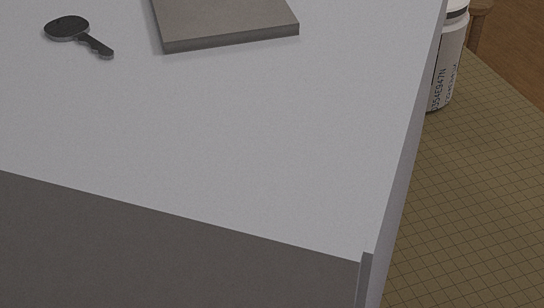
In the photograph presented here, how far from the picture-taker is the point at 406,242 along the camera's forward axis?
0.472 meters

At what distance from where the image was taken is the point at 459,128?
1.897 ft

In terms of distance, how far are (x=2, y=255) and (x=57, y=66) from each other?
93 mm

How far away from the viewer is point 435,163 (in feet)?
1.776

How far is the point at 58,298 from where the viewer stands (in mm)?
290

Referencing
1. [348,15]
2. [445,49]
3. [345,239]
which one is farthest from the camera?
[445,49]

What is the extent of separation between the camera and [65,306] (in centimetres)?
29.3

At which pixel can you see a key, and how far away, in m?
(76,32), 0.310 m

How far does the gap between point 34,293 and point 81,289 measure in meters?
0.035

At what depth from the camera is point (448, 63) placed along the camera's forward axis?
558 millimetres

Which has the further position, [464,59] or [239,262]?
[464,59]

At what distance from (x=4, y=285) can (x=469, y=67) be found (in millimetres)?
525

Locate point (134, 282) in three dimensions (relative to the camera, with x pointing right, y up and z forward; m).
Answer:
(-0.059, -0.055, 0.256)

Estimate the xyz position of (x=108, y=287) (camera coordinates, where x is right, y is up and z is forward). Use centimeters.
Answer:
(-7.2, -5.9, 26.6)

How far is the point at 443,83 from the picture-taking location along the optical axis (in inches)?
22.52

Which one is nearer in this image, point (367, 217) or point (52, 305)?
point (367, 217)

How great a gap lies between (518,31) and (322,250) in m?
2.315

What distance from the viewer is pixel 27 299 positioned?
302 millimetres
